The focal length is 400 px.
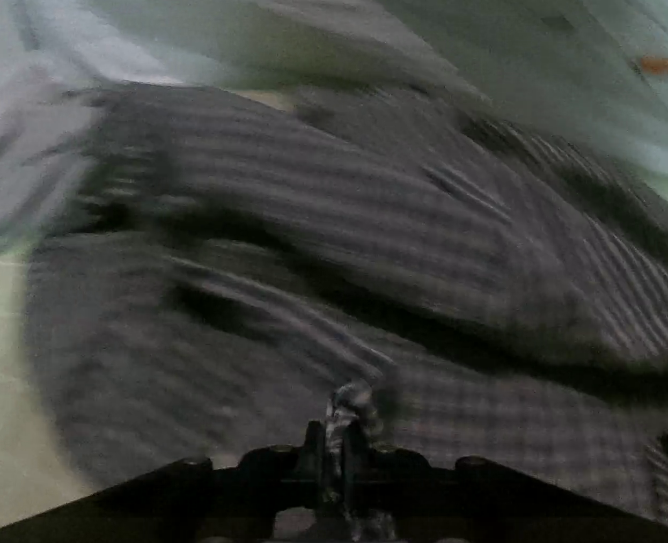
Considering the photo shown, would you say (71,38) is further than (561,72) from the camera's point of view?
Yes

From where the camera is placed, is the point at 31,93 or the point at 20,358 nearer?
the point at 20,358

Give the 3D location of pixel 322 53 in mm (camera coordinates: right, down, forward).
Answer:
(-13, -256, 414)

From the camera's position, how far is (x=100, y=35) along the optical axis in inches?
16.47

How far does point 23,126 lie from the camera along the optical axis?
1.182ft

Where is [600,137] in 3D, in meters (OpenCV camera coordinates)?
(0.328, -0.180, 0.395)

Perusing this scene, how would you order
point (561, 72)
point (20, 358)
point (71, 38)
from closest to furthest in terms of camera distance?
point (20, 358) < point (561, 72) < point (71, 38)

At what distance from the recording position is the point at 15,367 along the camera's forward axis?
0.19 meters

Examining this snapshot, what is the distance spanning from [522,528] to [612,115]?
499mm

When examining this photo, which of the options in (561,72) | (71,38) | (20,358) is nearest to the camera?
(20,358)

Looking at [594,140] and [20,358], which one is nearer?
[20,358]

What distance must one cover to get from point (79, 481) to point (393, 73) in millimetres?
469

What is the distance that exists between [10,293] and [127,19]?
1.303ft

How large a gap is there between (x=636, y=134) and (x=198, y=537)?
1.857ft

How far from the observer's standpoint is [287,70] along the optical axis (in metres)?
0.45

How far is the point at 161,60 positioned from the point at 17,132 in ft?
0.69

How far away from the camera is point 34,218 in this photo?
0.28 metres

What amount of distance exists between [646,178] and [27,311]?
65.0cm

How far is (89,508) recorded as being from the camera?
5.8 centimetres

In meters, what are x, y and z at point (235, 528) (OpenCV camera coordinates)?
(-0.018, 0.046, 0.059)

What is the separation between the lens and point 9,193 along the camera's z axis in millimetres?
284

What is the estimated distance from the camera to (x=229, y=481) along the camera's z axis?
0.08m

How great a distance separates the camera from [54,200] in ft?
0.95
